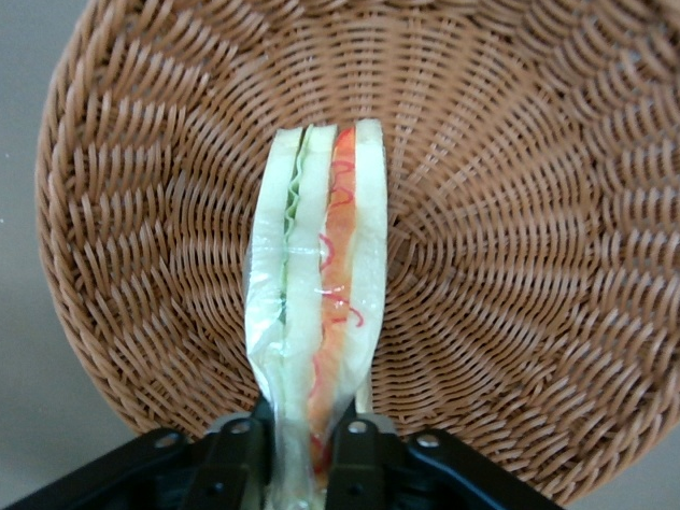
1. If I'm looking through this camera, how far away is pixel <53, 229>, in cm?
18.1 cm.
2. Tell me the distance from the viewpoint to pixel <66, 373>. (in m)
0.263 m.
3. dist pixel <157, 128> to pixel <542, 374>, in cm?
22.8 cm.
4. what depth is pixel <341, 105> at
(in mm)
196 mm.
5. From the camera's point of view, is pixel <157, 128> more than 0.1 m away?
Yep.
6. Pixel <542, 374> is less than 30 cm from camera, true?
Yep.
